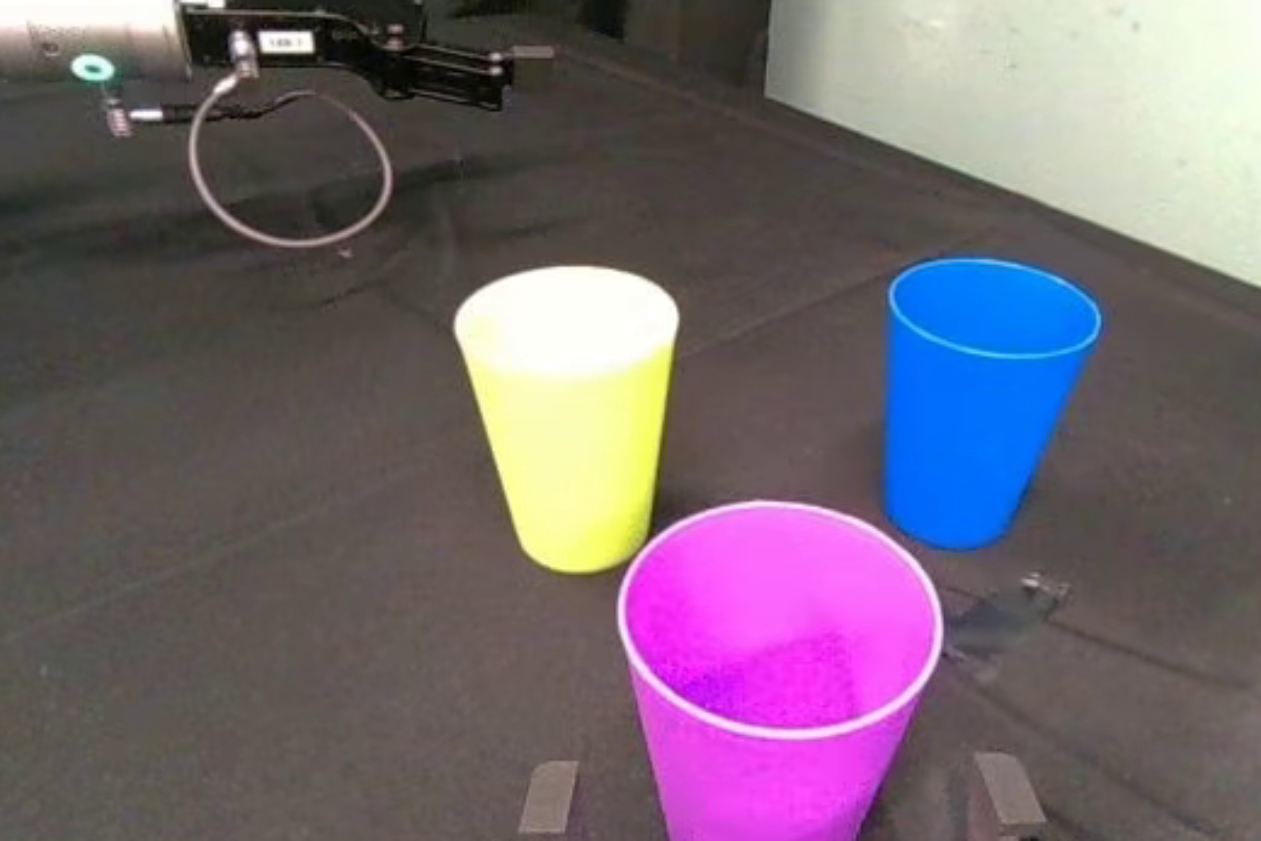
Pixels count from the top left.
**Question:** Can the hand, opened 3 cm, get around the blue cup at <951, 456>? Write 1 for yes and 0 for no.
**Answer:** 0

**Question:** What is the longest measurement of the blue cup at <951, 456>?
**Answer:** about 9.4 cm

**Question:** Find which of the purple cup at <779, 621> and the blue cup at <951, 456> lies farther from the camera.
**Answer:** the blue cup

